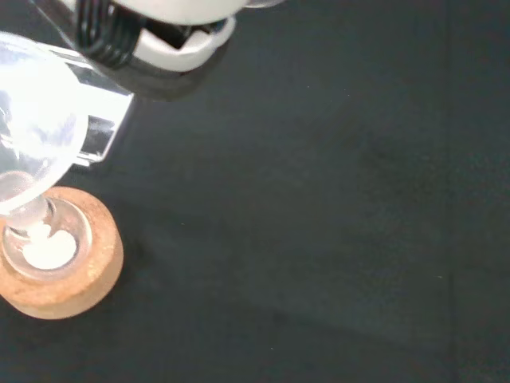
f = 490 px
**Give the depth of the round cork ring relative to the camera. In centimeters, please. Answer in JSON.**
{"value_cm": 29.8}

